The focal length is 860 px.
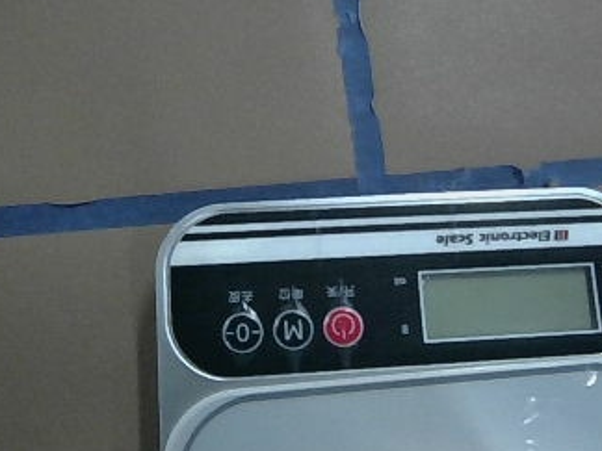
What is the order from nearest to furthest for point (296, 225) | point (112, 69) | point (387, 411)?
1. point (387, 411)
2. point (296, 225)
3. point (112, 69)

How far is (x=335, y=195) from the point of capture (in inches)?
11.14

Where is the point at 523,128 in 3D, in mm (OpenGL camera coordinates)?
(76, 33, -293)

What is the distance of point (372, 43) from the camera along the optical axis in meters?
0.30

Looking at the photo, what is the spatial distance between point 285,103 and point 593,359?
0.13m

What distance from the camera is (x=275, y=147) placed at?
285 millimetres

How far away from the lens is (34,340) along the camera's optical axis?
0.27m

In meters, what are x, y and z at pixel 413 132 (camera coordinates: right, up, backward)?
(0.038, 0.031, -0.290)

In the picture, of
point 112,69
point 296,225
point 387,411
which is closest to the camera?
point 387,411

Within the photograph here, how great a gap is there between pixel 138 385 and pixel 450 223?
0.352 ft

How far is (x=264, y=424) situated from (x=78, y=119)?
0.12m

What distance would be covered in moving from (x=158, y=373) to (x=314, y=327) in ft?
0.17

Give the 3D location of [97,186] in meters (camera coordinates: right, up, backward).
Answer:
(-0.065, 0.012, -0.278)

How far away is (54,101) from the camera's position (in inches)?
11.15

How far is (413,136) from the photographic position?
289 millimetres

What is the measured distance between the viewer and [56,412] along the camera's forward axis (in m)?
0.26

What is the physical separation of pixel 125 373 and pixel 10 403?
35 millimetres

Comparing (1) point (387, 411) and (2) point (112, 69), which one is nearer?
(1) point (387, 411)

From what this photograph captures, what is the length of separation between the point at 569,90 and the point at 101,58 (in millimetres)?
159

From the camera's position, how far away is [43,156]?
279mm

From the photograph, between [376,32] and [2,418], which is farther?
[376,32]

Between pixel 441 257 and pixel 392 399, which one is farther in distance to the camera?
pixel 441 257

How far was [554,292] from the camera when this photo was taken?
26.0 centimetres
